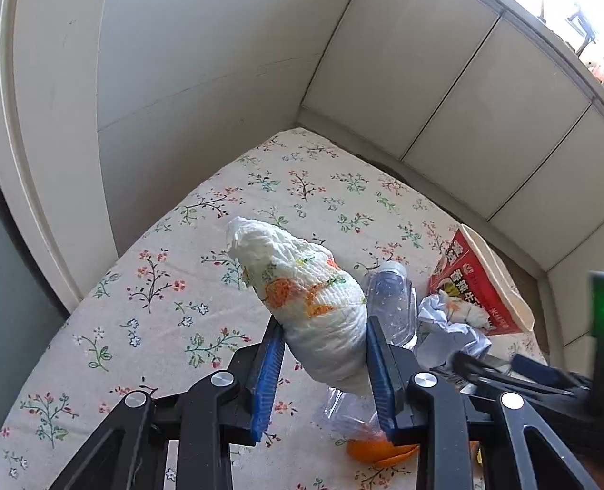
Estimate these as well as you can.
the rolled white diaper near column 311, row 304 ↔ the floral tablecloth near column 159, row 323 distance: 169 millimetres
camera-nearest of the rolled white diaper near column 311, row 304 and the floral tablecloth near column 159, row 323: The rolled white diaper
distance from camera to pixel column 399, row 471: 188 millimetres
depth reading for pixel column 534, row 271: 963 millimetres
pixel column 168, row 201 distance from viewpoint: 515 millimetres
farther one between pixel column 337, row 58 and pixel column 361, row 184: Pixel column 337, row 58
